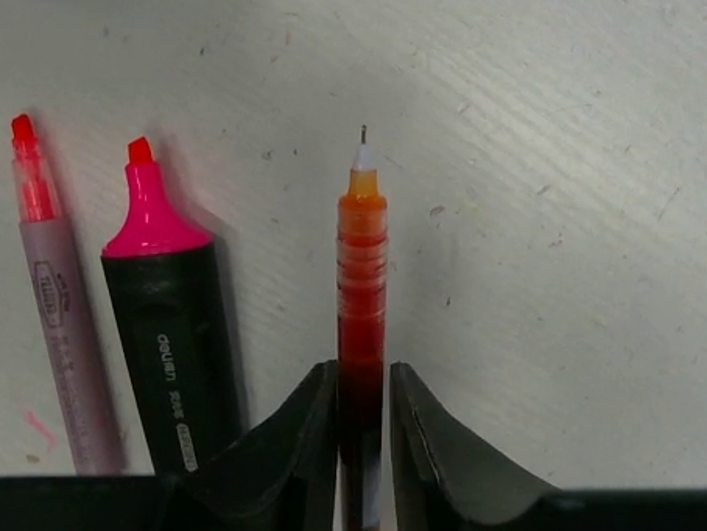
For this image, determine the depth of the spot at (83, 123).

Maybe 154 millimeters.

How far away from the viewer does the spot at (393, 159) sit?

Somewhere near 152 millimeters.

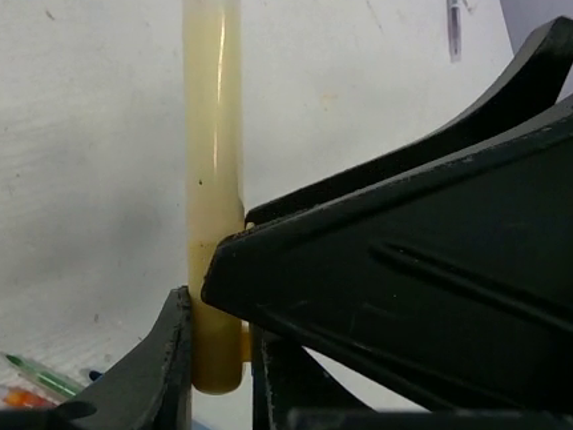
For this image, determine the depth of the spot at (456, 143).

Maybe 155 millimeters.

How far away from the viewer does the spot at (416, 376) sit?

Somewhere near 105 millimeters.

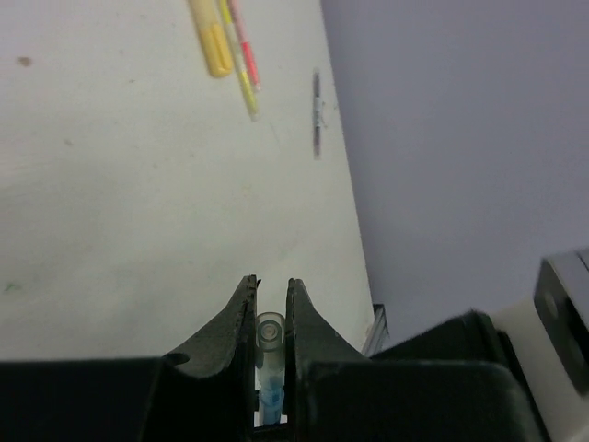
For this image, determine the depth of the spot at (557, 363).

Maybe 140 millimeters.

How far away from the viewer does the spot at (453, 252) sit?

Somewhere near 712 millimeters.

